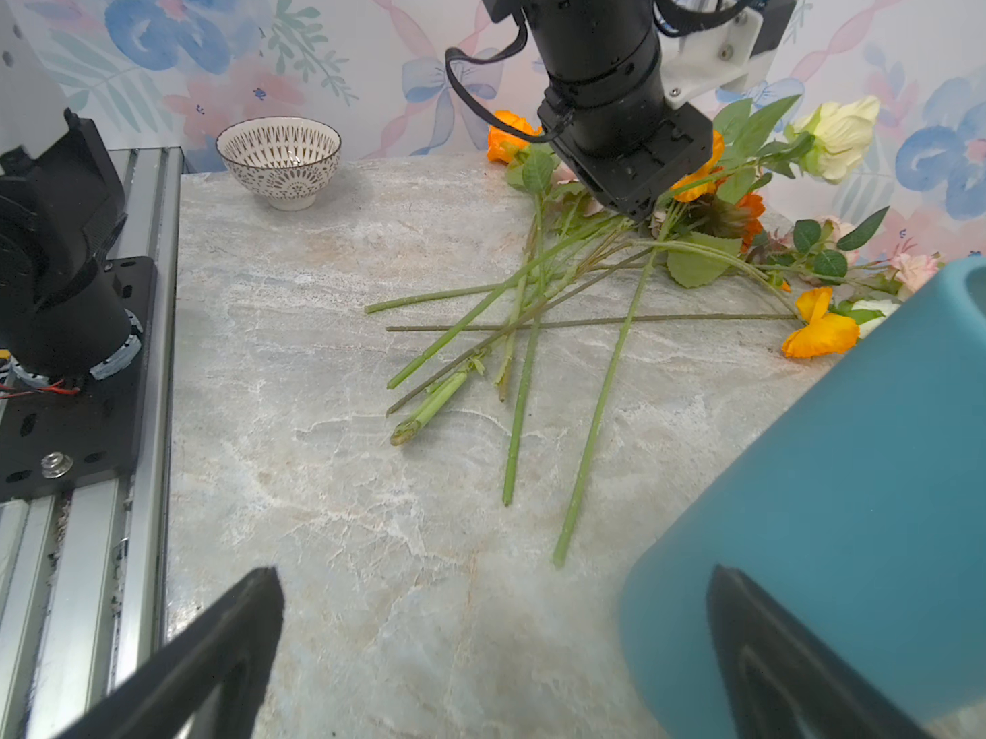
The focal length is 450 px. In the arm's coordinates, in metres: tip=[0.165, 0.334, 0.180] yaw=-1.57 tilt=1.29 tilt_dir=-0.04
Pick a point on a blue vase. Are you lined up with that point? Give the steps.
Blue vase: pixel (949, 507)
Spot straight below the gripper: (441, 737)
Gap right in the image ≈ 0.103 m
Gap up in the image ≈ 0.014 m
Image right, in the arm's axes = (cos(yaw), sin(yaw)) = (cos(-1.57), sin(-1.57)) = (0.001, -1.000)
Image up, in the arm's axes = (-sin(yaw), cos(yaw)) = (1.000, 0.001)
Move = gap right * image right + gap up * image up = 0.103 * (0.001, -1.000) + 0.014 * (1.000, 0.001) = (0.014, -0.103) m
Goal = tip + move = (0.165, 0.334) + (0.014, -0.103) = (0.179, 0.231) m
Length of the move = sqrt(0.014^2 + (-0.103)^2) = 0.104 m
Lined up (within 0.02 m)? 0.104 >= 0.02, so no
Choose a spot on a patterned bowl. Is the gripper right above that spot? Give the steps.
Patterned bowl: pixel (280, 176)
Spot straight below the gripper: (441, 737)
Gap right in the image ≈ -0.179 m
Gap up in the image ≈ 0.364 m
Image right, in the arm's axes = (cos(yaw), sin(yaw)) = (cos(-1.57), sin(-1.57)) = (0.001, -1.000)
Image up, in the arm's axes = (-sin(yaw), cos(yaw)) = (1.000, 0.001)
Move = gap right * image right + gap up * image up = -0.179 * (0.001, -1.000) + 0.364 * (1.000, 0.001) = (0.364, 0.179) m
Goal = tip + move = (0.165, 0.334) + (0.364, 0.179) = (0.529, 0.513) m
Length of the move = sqrt(0.364^2 + 0.179^2) = 0.406 m
Lined up (within 0.02 m)? 0.406 >= 0.02, so no
